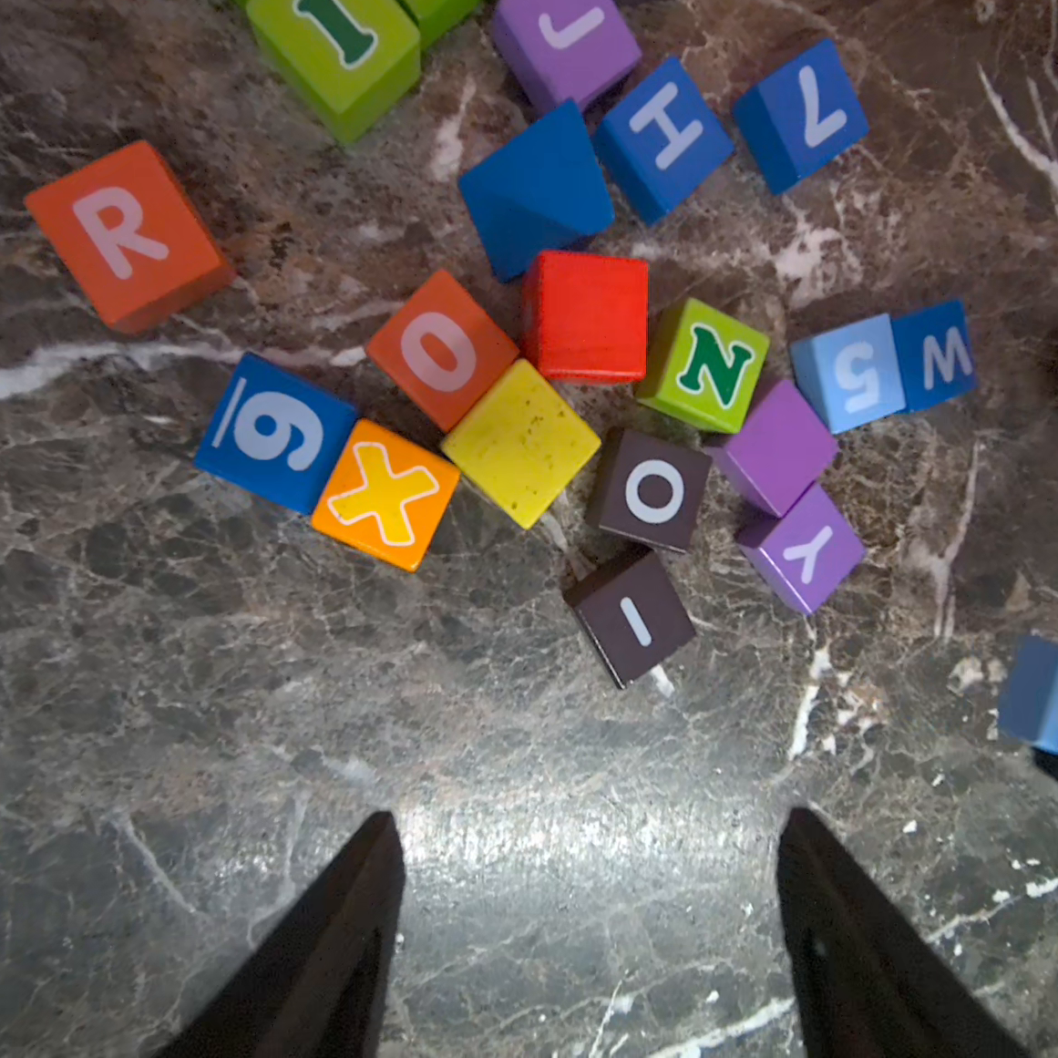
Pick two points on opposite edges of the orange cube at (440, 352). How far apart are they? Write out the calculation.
True size ≈ 2.9 cm
Opposite edges: (403, 389), (484, 310)
Size in the image = sqrt((484 - 403)^2 + (389 - 310)^2) = 113 px
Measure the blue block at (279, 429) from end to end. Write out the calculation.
True size ≈ 2.9 cm
Opposite edges: (250, 492), (303, 381)
Size in the image = sqrt((303 - 250)^2 + (492 - 381)^2) = 123 px
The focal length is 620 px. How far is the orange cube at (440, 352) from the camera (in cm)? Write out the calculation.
Depth = focal length * true size / size in the image = 620 * 2.9 / 113 = 15.9 cm
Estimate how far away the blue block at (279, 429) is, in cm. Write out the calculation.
Depth = focal length * true size / size in the image = 620 * 2.9 / 123 = 14.6 cm
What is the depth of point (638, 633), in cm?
18.3
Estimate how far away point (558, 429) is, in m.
0.157
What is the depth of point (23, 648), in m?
0.155
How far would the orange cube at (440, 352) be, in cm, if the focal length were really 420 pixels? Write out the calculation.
Depth = focal length * true size / size in the image = 420 * 2.9 / 113 = 10.8 cm
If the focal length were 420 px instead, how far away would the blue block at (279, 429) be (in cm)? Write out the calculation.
Depth = focal length * true size / size in the image = 420 * 2.9 / 123 = 9.9 cm
